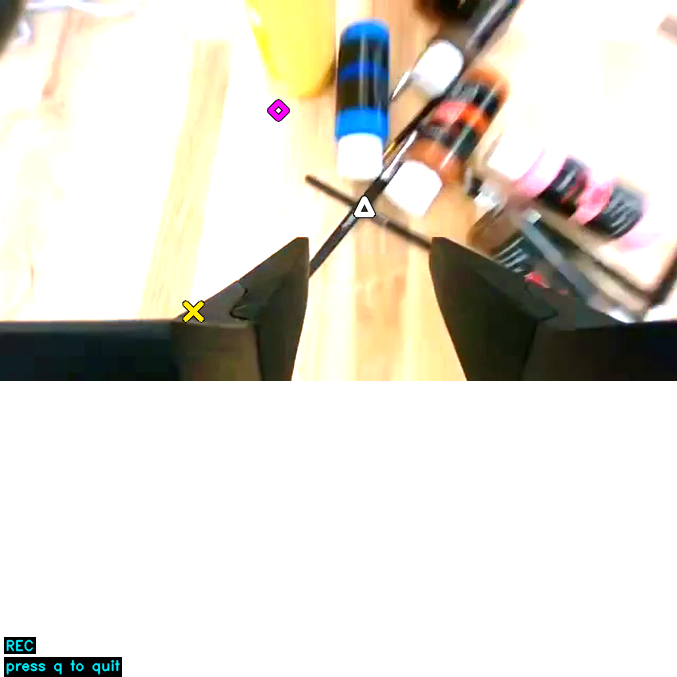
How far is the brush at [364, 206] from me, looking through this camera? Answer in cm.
21.3 centimetres
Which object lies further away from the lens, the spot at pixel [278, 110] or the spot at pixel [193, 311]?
the spot at pixel [278, 110]
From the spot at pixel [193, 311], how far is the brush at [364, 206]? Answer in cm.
15.8 centimetres
